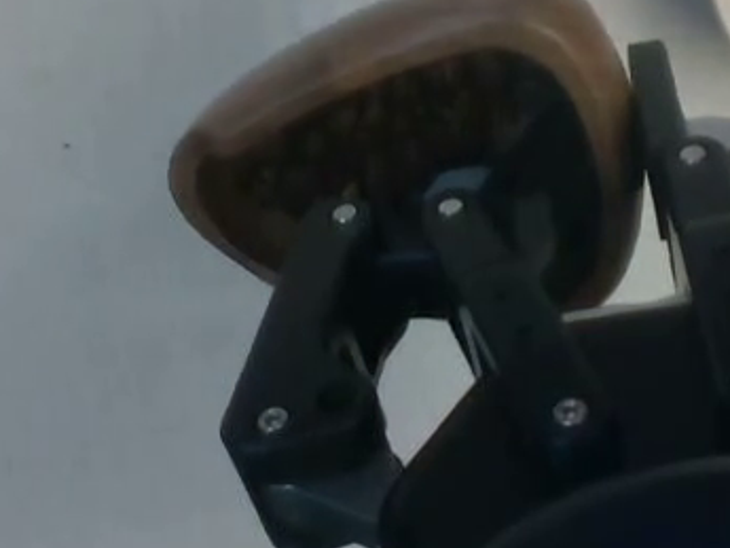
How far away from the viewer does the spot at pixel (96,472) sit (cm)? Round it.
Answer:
53
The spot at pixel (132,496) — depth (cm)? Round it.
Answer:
53
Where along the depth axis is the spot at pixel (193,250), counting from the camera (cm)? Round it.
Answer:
47
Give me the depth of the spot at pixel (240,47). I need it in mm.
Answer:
424
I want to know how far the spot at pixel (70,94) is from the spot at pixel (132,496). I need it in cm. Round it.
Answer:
18
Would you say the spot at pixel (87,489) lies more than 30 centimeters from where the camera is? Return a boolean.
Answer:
true
